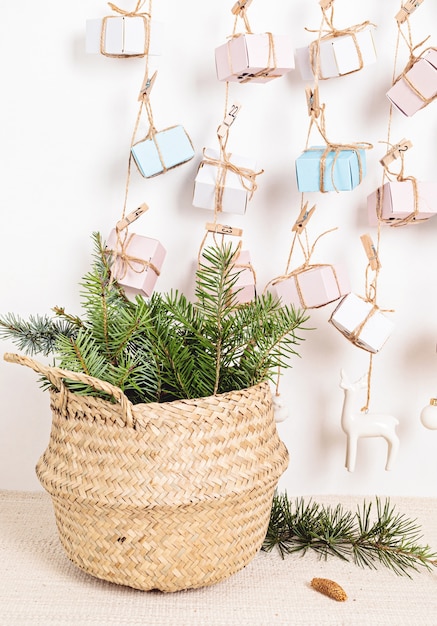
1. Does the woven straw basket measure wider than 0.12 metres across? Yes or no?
Yes
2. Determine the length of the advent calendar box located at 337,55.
Roughly 0.09 metres
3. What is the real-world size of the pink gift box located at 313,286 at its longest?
Roughly 0.08 metres
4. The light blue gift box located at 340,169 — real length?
Roughly 0.08 metres
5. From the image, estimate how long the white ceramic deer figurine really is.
Roughly 0.12 metres
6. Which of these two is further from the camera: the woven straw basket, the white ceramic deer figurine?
The white ceramic deer figurine
